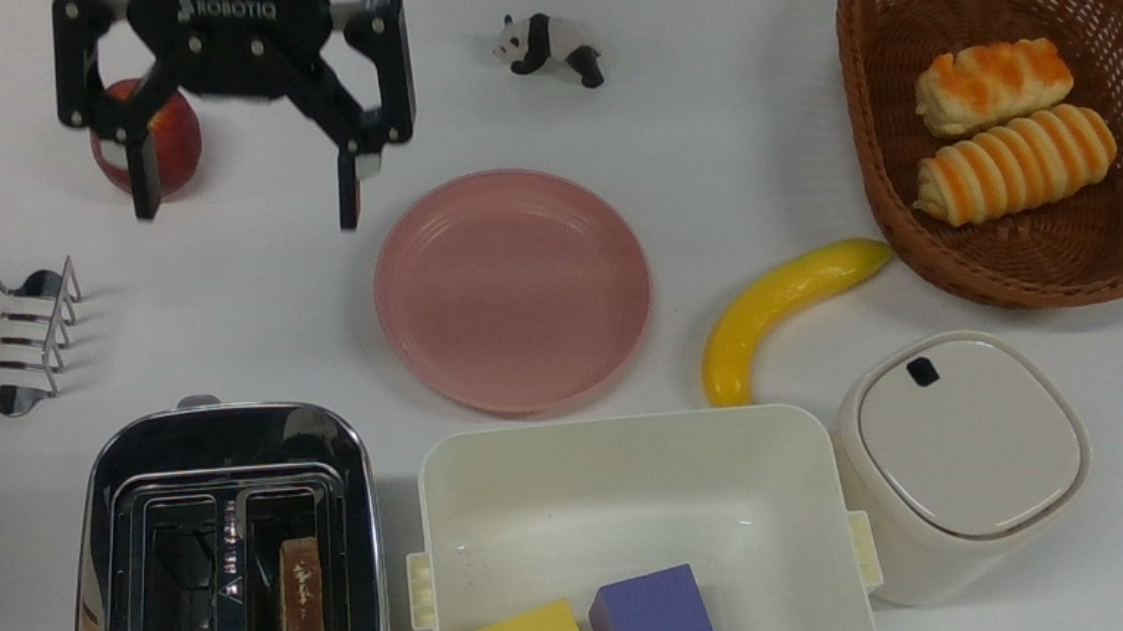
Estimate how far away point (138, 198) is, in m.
0.590
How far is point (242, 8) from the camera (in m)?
0.534
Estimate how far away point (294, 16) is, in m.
0.536
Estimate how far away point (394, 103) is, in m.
0.558
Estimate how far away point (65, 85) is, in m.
0.556
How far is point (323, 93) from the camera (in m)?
0.555
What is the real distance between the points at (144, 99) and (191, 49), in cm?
3.4
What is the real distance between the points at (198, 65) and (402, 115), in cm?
8.8
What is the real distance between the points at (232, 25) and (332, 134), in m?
0.061
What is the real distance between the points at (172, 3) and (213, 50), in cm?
2.4
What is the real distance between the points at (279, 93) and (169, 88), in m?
0.046
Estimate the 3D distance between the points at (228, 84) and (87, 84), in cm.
6.0
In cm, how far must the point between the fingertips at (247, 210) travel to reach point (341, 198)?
4.9
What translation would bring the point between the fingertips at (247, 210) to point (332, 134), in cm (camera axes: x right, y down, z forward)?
4.4, -2.7, -3.8
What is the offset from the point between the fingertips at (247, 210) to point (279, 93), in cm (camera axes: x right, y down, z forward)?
2.3, -4.3, -4.7
